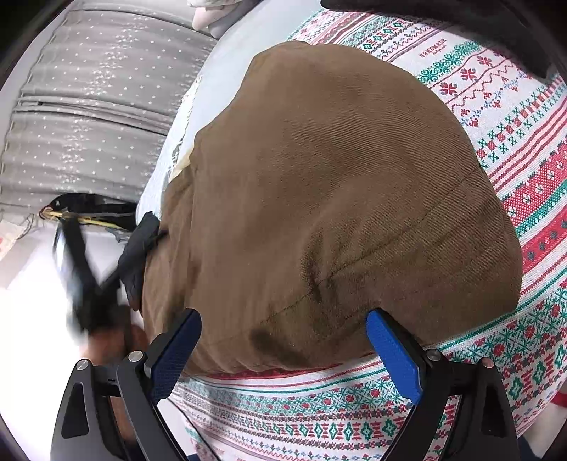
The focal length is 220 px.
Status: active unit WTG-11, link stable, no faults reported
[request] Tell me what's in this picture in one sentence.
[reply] A brown garment is folded on a white cloth with red and green patterns, with a black gripper in front, a blurry hand at the left and shiny grey fabric behind.
[request] Estimate the camera's range to the large brown twill garment @ [319, 184]. I need it in inches. Answer in a sentence.
[reply] I'd say 5.4 inches.
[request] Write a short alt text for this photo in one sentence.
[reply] A folded piece of cloth lies on a patterned bedspread in front of a pair of gripper fingers.
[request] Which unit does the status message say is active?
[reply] Unit WTG-11
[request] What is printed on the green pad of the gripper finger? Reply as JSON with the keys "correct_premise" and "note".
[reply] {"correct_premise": false, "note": "The pads on the gripper fingers are blue, not green, and no print is visible on them."}
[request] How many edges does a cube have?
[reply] 12 edges
